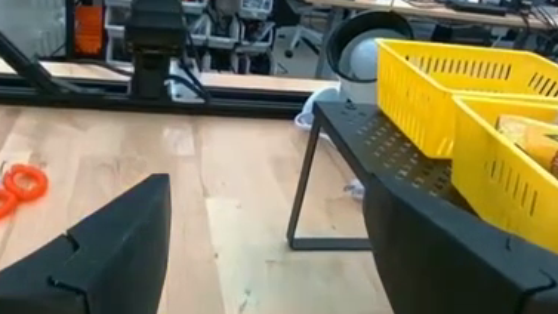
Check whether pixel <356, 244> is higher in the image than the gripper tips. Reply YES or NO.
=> NO.
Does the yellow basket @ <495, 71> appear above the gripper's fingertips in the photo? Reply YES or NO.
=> YES.
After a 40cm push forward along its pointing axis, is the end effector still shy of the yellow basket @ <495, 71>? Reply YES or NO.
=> NO.
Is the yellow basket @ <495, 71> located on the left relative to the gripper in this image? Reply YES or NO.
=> NO.
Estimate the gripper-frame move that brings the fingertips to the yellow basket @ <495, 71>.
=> Right by 23.0cm, down by 5.8cm, forward by 30.4cm.
